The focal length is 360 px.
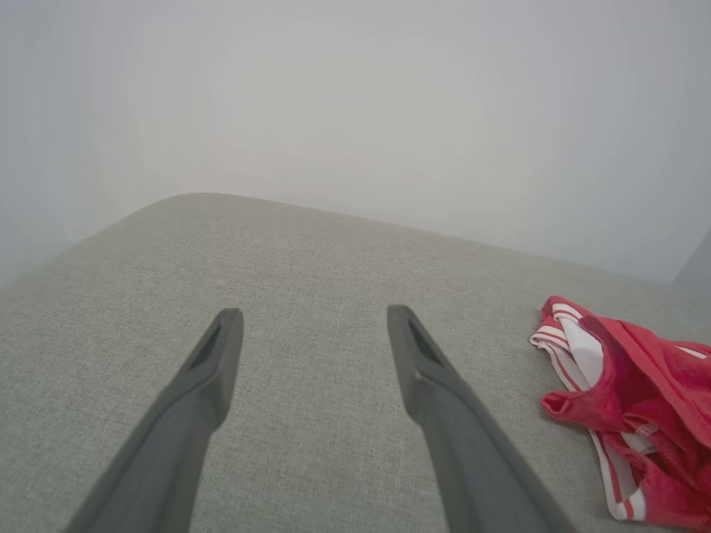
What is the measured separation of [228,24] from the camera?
20.64 inches

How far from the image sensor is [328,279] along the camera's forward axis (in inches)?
13.81

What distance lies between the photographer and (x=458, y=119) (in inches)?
23.07

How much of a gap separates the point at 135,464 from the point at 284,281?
0.945ft

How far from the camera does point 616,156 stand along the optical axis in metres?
0.604

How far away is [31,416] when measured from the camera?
205 mm

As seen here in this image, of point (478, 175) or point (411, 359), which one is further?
point (478, 175)

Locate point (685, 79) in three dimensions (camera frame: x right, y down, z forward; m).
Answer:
(0.487, -0.276, 0.545)

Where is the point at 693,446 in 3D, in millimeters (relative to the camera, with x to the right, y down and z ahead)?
(187, 99, 209)

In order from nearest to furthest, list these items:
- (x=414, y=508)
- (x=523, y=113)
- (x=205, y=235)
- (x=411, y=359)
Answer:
(x=411, y=359) → (x=414, y=508) → (x=205, y=235) → (x=523, y=113)

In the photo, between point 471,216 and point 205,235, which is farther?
point 471,216

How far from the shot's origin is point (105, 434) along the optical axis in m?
0.206

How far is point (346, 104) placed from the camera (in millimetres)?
577

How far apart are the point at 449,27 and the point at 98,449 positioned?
0.632 m

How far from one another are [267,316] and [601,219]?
62.4 centimetres

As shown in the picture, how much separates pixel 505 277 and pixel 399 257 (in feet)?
0.353

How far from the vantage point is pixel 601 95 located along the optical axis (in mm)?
563

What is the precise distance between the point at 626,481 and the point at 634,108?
1.873 ft

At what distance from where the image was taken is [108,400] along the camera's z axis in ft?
0.736

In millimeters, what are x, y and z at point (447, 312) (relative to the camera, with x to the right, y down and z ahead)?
(80, 40, 326)

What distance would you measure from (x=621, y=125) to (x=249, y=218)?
0.585m

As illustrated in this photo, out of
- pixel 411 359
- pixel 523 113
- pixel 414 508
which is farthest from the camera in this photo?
pixel 523 113

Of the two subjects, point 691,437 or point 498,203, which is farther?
point 498,203
